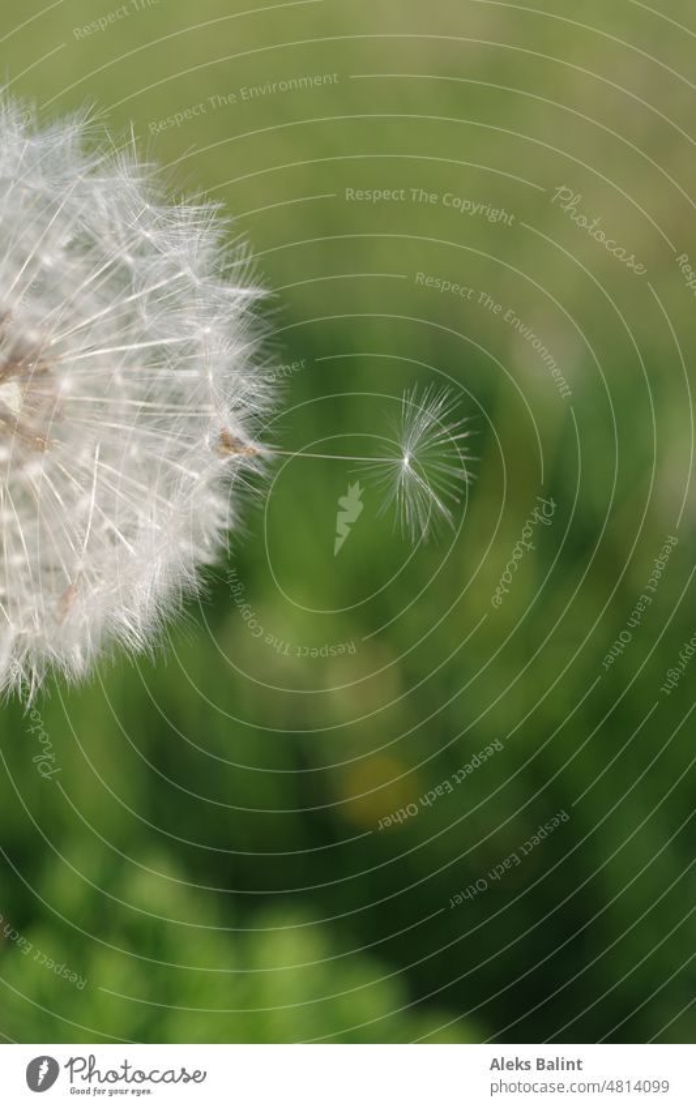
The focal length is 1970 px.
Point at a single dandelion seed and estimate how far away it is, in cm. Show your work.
Position in the image: (408, 462)
Endpoints: (227, 446), (468, 467)
Span in pixels = √((468 - 227)² + (467 - 446)²) = 242 px
Actual span ≈ 1.6 cm
Depth = focal length · actual span / span in pixels = 1970 · 1.6 / 242 = 13.0 cm
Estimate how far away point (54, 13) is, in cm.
16.9
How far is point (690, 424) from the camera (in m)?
0.136
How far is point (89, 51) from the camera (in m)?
0.170
